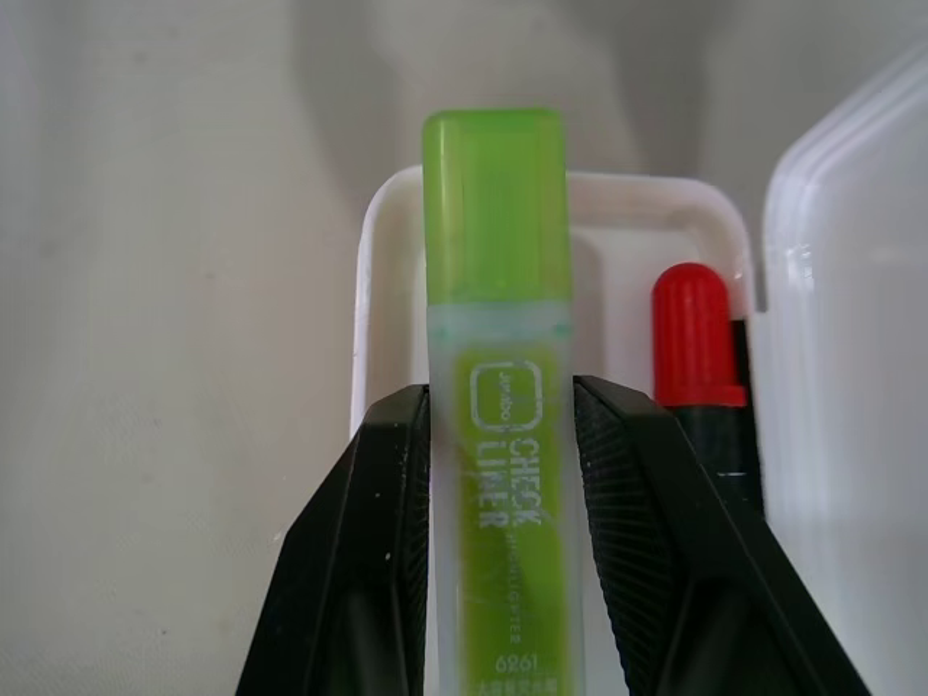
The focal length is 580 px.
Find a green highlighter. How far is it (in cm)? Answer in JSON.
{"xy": [495, 177], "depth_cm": 9.4}
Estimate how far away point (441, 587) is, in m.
0.092
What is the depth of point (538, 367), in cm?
9.3
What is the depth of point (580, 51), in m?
0.178
